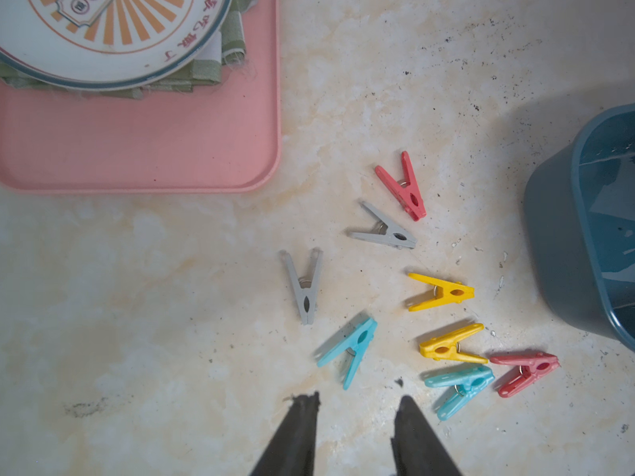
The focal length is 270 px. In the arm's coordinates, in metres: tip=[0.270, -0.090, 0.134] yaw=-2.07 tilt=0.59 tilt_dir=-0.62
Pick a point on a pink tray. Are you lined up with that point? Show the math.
Pink tray: pixel (129, 144)
Spot straight below the gripper: (333, 335)
Offset right in the image ≈ -0.165 m
Offset up in the image ≈ 0.146 m
Image right, in the arm's axes = (cos(yaw), sin(yaw)) = (cos(-2.07), sin(-2.07)) = (-0.479, -0.878)
Image up, in the arm's axes = (-sin(yaw), cos(yaw)) = (0.878, -0.479)
Move = offset right · image right + offset up · image up = -0.165 · (-0.479, -0.878) + 0.146 · (0.878, -0.479) = (0.207, 0.075) m
Target = tip + move = (0.270, -0.090) + (0.207, 0.075) = (0.477, -0.015) m
Distance to move = √(0.207² + 0.075²) = 0.220 m
Lined up (within 0.02 m)? 0.220 ≥ 0.02, so no
